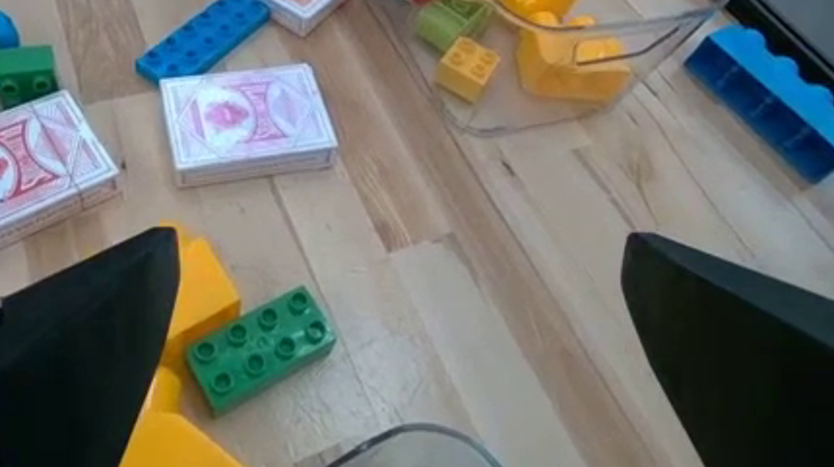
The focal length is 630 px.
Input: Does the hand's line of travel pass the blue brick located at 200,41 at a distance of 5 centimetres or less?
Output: no
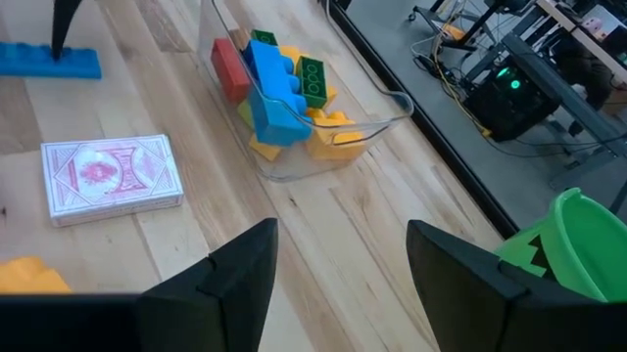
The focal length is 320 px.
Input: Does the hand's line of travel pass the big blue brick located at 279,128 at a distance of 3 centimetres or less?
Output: no
